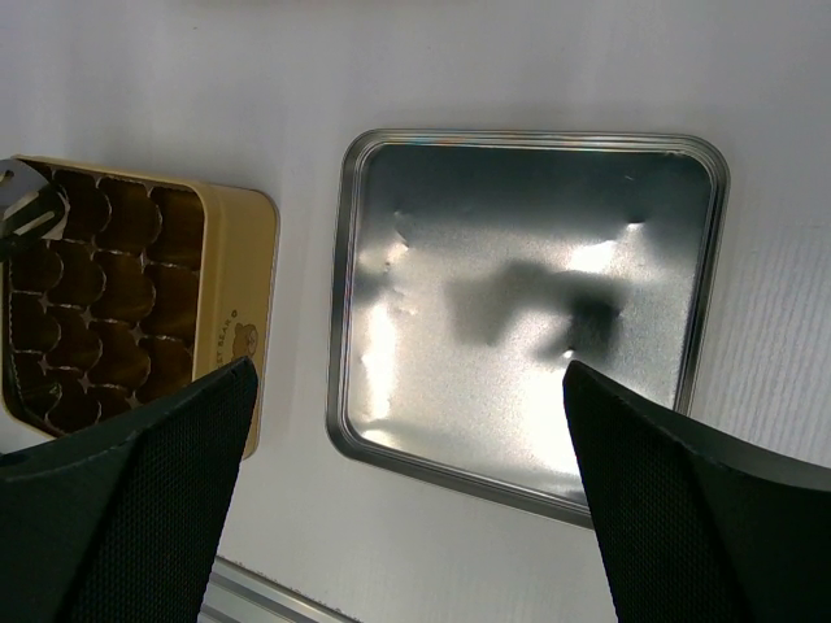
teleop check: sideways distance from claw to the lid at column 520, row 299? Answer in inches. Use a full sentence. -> The side-to-side move that centers the gripper on the lid at column 520, row 299 is 2.1 inches right.
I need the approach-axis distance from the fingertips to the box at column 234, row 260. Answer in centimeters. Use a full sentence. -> Only counting the approach direction, the box at column 234, row 260 is forward of the fingertip plane by 12.0 centimeters.
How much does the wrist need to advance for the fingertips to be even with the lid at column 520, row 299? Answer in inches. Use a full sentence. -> To be level with the lid at column 520, row 299, the gripper must still advance 3.5 inches.
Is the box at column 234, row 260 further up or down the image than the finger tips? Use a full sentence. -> The box at column 234, row 260 is further up in the image.
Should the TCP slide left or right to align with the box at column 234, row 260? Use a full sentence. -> To reach the box at column 234, row 260, the hand has to go left.
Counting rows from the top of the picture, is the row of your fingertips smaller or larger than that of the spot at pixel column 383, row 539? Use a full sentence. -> The row number is smaller for the fingertips.
